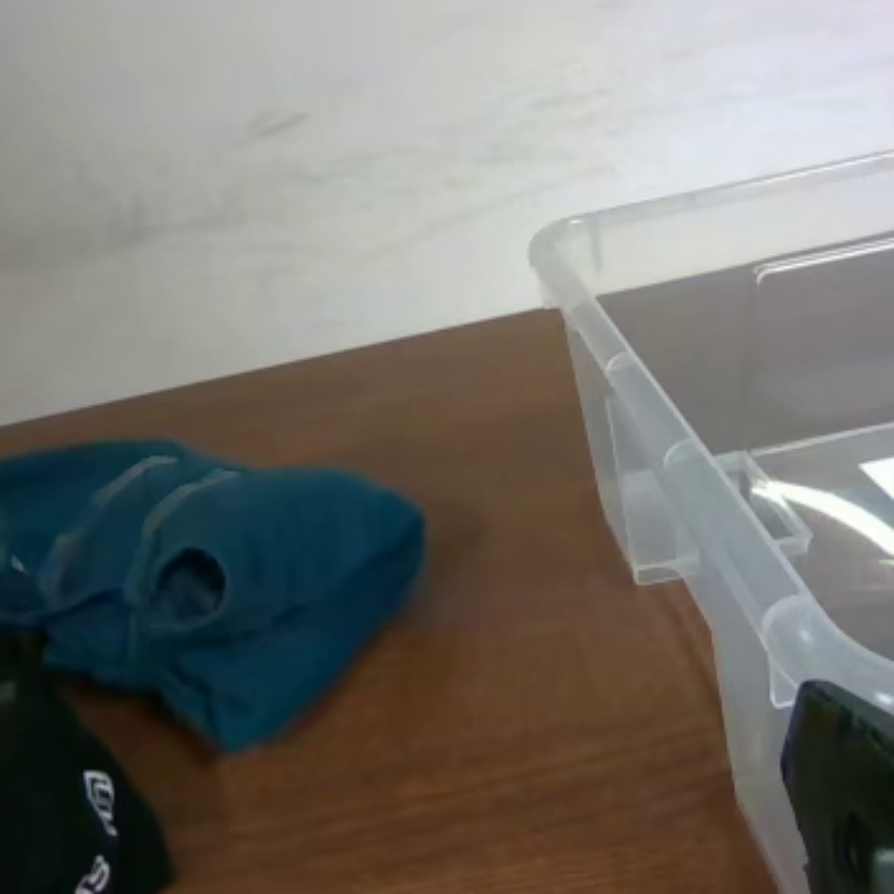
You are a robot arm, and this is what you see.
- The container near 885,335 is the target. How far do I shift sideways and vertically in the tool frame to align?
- right 22.9 cm, down 5.2 cm
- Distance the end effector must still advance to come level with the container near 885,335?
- approx. 29.6 cm
